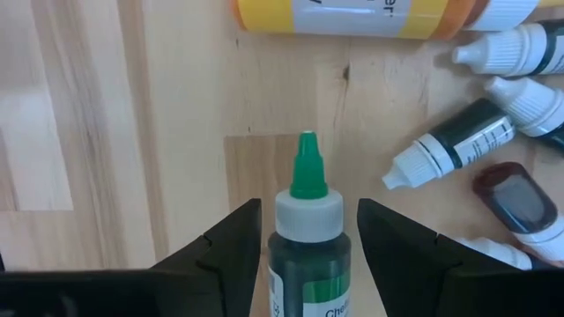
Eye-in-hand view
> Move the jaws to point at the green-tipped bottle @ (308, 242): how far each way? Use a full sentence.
Centering the claw on the green-tipped bottle @ (308, 242) means moving it 0.1 centimetres left and 1.0 centimetres down.
